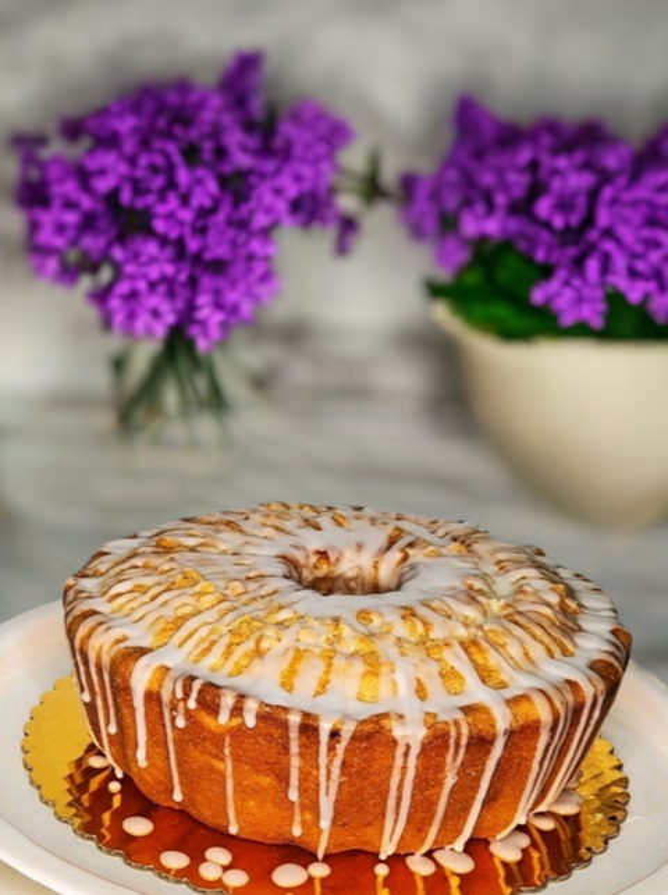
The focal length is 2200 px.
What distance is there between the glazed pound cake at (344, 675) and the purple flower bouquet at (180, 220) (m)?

approx. 0.53m

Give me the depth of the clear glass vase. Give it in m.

approx. 1.64m

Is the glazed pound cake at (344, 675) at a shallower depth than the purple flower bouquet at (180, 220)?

yes

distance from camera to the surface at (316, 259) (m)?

approx. 1.83m

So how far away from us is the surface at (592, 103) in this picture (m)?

approx. 1.81m

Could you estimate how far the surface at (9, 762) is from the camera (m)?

approx. 1.04m

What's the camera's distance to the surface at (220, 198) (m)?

approx. 1.45m

